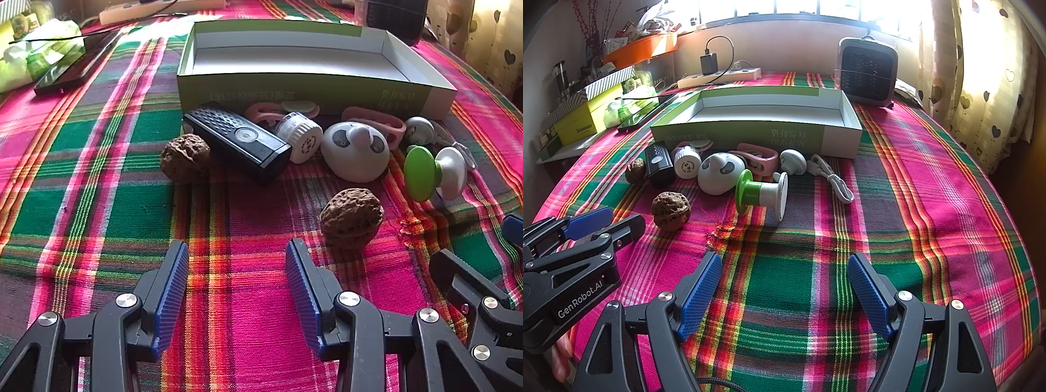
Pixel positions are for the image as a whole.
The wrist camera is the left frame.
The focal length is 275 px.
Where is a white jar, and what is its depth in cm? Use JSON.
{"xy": [300, 138], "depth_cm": 14.9}
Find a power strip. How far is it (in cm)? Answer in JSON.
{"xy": [162, 6], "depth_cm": 43.6}
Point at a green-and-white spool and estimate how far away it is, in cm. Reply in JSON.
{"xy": [432, 171], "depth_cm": 12.6}
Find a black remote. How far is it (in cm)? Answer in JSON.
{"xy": [238, 140], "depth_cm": 14.8}
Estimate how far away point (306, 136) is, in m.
0.151
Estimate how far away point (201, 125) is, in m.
0.158
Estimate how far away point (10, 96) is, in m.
0.266
